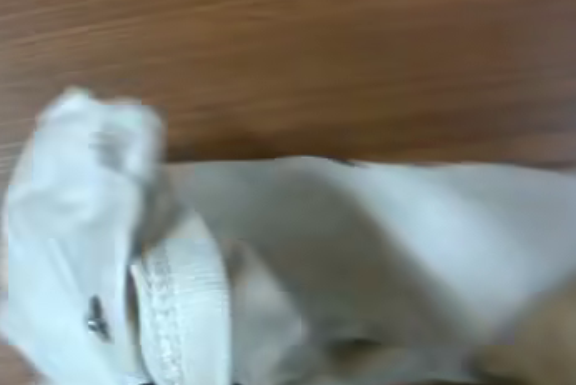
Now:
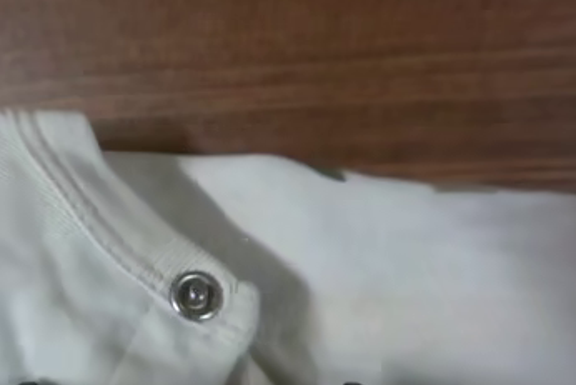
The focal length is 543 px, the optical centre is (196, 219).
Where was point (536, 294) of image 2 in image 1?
[499, 227]
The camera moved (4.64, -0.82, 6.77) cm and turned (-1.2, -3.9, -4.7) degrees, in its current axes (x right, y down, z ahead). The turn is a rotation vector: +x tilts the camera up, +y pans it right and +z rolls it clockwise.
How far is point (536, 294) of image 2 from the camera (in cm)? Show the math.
Same point in image 1: (499, 227)
Lens distortion: small
Without the rotation = (499, 227) rotated by (1.2, 3.9, 4.7) degrees = (548, 243)
Shift in y = 243 − 294 = -51 px
Pixels from centre = 243 − 219 = 24 px
Depth = (focal length × move down − pixels from centre × move ahead) / shift = (543 × (-0.82) − 24 × 6.77) / (-51) = (-445.26 − 162.48) / (-51) = -607.74 / (-51) = 11.9 cm
